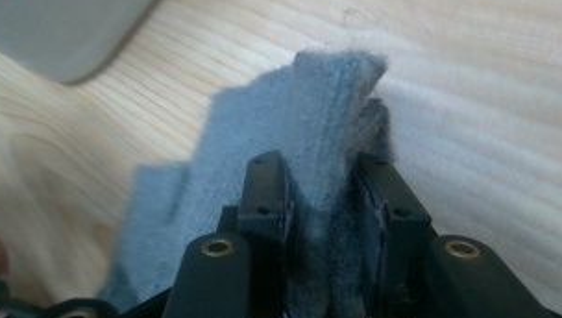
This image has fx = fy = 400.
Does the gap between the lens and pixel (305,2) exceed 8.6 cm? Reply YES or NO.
YES
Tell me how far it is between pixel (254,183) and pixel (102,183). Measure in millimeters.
116 mm
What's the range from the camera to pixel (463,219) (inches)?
4.8 in
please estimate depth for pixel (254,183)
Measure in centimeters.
8.7 cm
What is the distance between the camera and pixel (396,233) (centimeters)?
7.3 cm
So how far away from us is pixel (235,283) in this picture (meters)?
0.061 m
